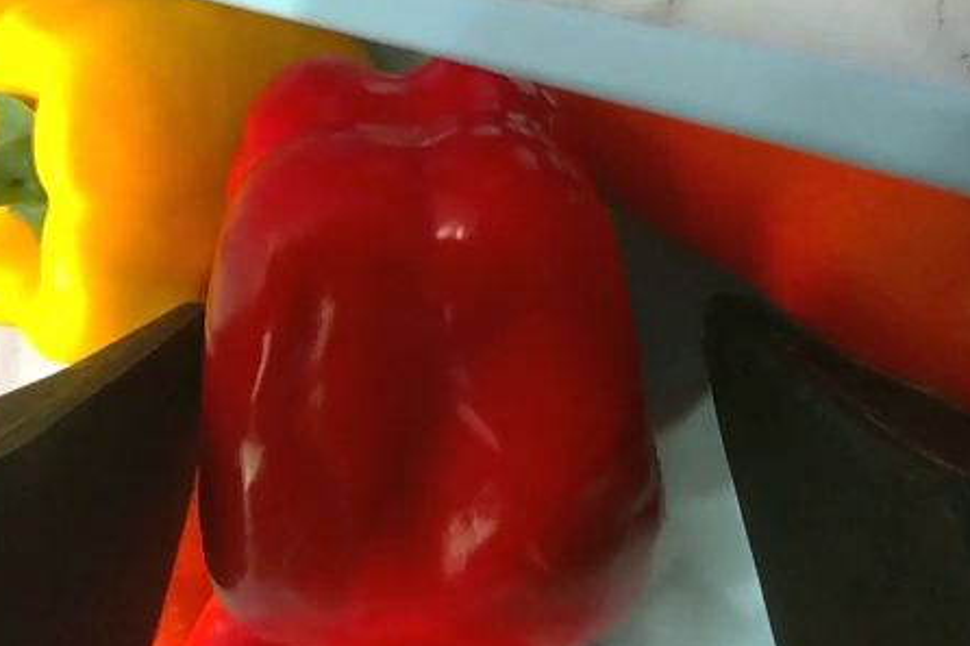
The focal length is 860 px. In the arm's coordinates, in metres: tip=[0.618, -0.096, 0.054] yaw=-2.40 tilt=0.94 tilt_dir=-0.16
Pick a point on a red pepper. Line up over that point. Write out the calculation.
Red pepper: pixel (431, 477)
Spot straight below the gripper: (561, 286)
Offset right in the image ≈ 0.029 m (measured parallel to the ground, though from here the point appears left of the landing spot)
Offset up in the image ≈ -0.004 m
Image right, in the arm's axes = (cos(yaw), sin(yaw)) = (cos(-2.40), sin(-2.40)) = (-0.737, -0.675)
Image up, in the arm's axes = (-sin(yaw), cos(yaw)) = (0.675, -0.737)
Move = offset right · image right + offset up · image up = 0.029 · (-0.737, -0.675) + (-0.004) · (0.675, -0.737) = (-0.024, -0.017) m
New position = tip + move = (0.618, -0.096) + (-0.024, -0.017) = (0.594, -0.113) m
Distance to move = √((-0.024)² + (-0.017)²) = 0.029 m
Lined up before the move (within 0.02 m)? 0.029 ≥ 0.02, so no
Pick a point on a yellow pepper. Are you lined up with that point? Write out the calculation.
Yellow pepper: pixel (72, 101)
Spot straight below the gripper: (561, 286)
Offset right in the image ≈ -0.039 m
Offset up in the image ≈ 0.039 m
Image right, in the arm's axes = (cos(yaw), sin(yaw)) = (cos(-2.40), sin(-2.40)) = (-0.737, -0.675)
Image up, in the arm's axes = (-sin(yaw), cos(yaw)) = (0.675, -0.737)
Move = offset right · image right + offset up · image up = -0.039 · (-0.737, -0.675) + 0.039 · (0.675, -0.737) = (0.055, -0.002) m
New position = tip + move = (0.618, -0.096) + (0.055, -0.002) = (0.673, -0.098) m
Distance to move = √(0.055² + (-0.002)²) = 0.055 m
Lined up (within 0.02 m)? 0.055 ≥ 0.02, so no
